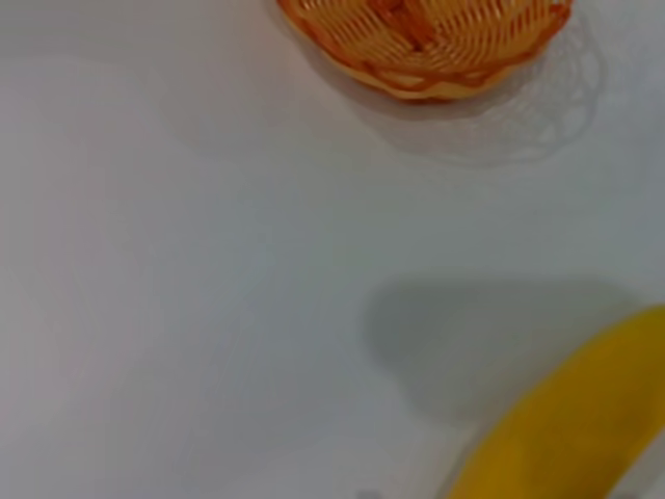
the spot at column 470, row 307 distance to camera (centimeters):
23.7
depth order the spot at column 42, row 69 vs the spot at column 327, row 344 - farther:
spot at column 42, row 69
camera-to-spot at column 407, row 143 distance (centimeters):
26.7
